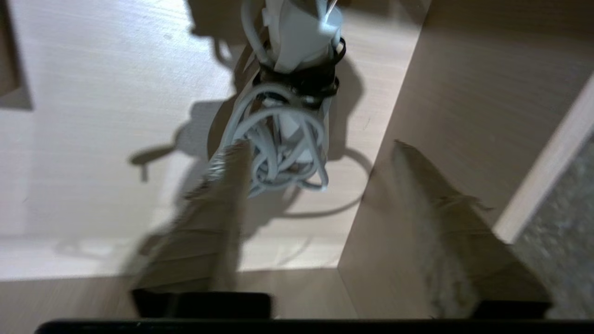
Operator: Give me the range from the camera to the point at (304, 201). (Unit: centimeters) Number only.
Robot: 26.6
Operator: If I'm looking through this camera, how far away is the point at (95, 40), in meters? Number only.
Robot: 0.167
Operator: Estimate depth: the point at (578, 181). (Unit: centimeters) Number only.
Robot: 20.4
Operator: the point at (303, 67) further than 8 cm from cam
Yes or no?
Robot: yes
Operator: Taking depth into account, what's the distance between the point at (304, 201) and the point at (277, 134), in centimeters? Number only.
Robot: 9.2
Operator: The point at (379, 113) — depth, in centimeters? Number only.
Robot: 23.7
